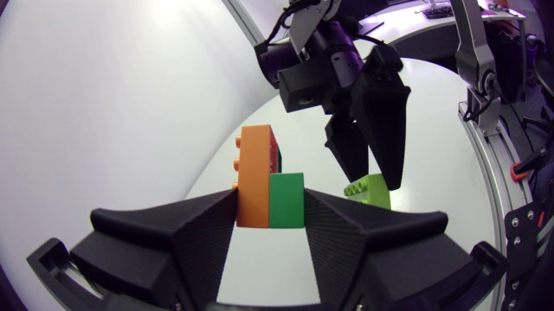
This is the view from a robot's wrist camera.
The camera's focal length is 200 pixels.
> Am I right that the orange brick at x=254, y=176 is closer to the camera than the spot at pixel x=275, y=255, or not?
yes
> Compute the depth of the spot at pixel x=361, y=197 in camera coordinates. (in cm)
roughly 14.4 centimeters
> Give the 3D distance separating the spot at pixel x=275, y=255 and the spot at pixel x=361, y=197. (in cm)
roughly 25.3 centimeters
